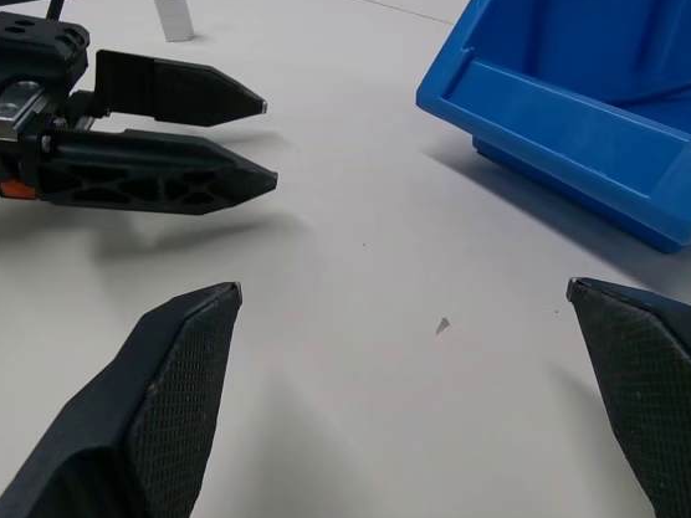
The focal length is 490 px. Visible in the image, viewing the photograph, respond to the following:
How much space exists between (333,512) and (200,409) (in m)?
0.048

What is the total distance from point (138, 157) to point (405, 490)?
0.421ft

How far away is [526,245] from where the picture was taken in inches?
6.86

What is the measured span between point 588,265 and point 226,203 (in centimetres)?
12.8

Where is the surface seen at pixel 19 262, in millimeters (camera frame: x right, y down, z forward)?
(-123, 1, 186)

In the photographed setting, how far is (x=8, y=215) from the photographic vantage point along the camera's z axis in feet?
0.689

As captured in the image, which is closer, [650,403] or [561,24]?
[650,403]

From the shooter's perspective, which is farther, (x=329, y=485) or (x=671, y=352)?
(x=329, y=485)

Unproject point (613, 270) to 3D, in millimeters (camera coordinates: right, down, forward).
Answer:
(89, 4, 161)

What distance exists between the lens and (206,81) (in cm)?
22.4

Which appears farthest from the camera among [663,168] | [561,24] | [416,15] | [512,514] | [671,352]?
[416,15]

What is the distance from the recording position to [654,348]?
2.88 inches

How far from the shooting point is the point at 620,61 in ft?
0.744

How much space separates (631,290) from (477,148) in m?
0.142

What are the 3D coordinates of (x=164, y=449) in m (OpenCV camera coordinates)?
(-0.024, 0.025, 0.066)

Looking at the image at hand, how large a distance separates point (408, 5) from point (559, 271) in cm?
35.5

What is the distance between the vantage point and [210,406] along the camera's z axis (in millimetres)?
85

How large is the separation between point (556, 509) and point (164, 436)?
0.085 m

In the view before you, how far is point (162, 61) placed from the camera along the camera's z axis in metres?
0.218

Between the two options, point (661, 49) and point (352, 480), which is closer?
point (352, 480)

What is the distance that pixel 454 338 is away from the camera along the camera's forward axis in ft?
0.476

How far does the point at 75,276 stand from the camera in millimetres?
179

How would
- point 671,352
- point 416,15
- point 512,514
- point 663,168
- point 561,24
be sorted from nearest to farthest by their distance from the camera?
point 671,352 < point 512,514 < point 663,168 < point 561,24 < point 416,15
